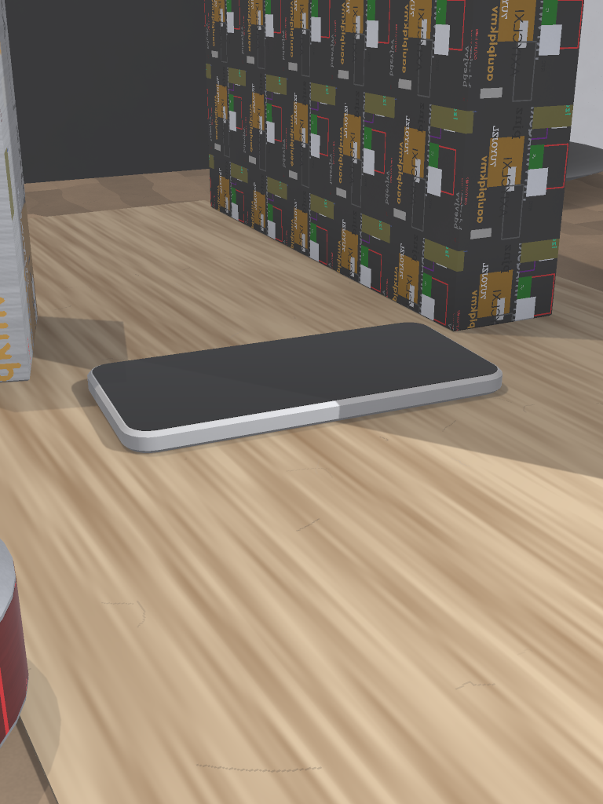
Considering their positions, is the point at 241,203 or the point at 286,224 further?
the point at 241,203

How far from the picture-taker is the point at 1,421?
362 millimetres

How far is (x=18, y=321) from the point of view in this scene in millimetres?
389

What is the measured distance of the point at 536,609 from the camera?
0.831ft

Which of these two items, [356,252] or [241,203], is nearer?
[356,252]

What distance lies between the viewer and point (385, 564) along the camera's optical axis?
0.273m

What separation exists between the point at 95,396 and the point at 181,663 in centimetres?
16.3

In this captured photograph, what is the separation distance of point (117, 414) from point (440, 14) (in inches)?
8.81

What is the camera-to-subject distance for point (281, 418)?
351mm

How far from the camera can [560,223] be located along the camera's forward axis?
1.514 ft

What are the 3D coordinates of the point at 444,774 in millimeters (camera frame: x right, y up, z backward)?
(29, -75, -200)

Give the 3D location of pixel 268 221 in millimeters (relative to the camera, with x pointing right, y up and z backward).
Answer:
(-21, 114, -625)

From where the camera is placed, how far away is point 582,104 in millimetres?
3460

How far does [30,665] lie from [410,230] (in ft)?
1.000

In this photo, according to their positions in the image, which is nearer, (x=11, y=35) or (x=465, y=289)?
(x=465, y=289)

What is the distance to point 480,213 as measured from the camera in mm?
440

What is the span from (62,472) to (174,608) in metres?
0.090
